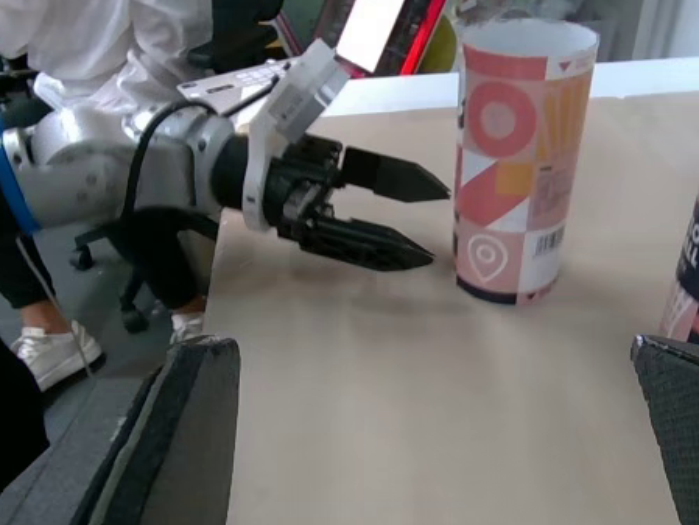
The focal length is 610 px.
distance camera to the point at (x=203, y=390): 8.0 centimeters.
the point at (x=161, y=112)/the point at (x=505, y=221) farther from lens: The point at (x=161, y=112).
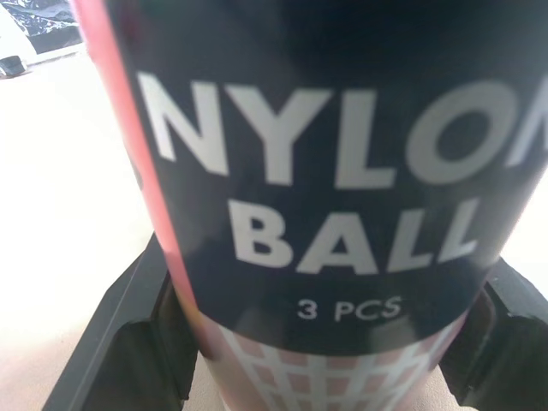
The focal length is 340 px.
distance camera to the point at (x=460, y=51): 3.3 centimeters.
the point at (x=267, y=23)/the point at (x=179, y=351) farther from lens: The point at (x=179, y=351).
